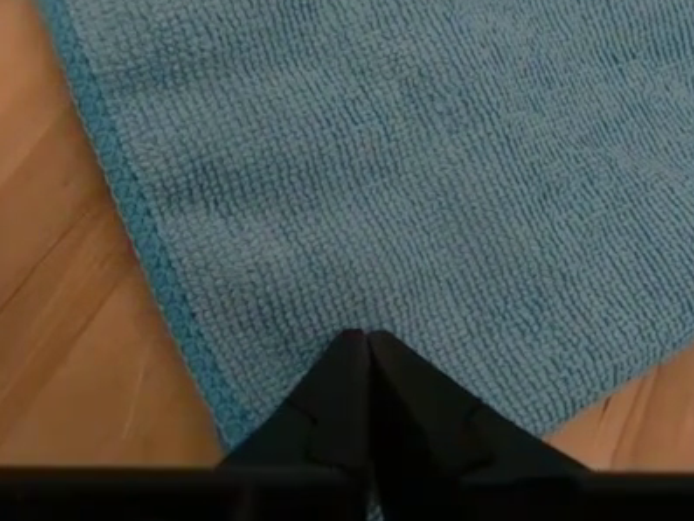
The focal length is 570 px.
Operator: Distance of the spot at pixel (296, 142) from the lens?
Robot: around 11.4 centimeters
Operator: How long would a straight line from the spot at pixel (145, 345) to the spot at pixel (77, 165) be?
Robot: around 3.8 centimeters
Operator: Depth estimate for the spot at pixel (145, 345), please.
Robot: around 10.7 centimeters
